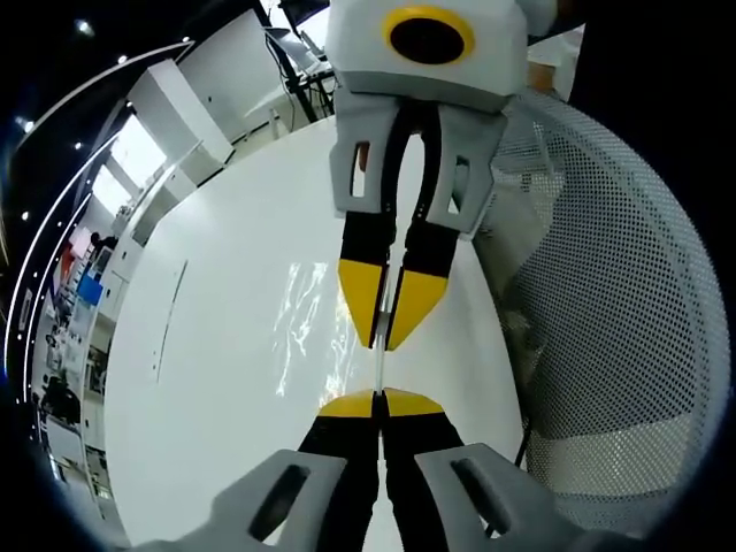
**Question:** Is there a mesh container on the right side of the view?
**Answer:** Yes, there is.

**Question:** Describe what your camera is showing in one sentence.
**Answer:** Two grippers with yellow-tipped black fingers meet over a glossy white surface, with a mesh container on the right and a bright room with shelves and ceiling lights in the background.

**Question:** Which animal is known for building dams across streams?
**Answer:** Beavers are known for building dams across streams.

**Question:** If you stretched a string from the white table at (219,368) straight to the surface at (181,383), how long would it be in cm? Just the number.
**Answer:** 11.8

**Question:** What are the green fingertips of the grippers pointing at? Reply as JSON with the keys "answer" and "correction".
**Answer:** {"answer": "a thin, pale object held between the two grippers", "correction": "the fingertips are yellow, not green"}

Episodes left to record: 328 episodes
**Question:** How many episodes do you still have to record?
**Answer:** There are 328 episodes left to record.

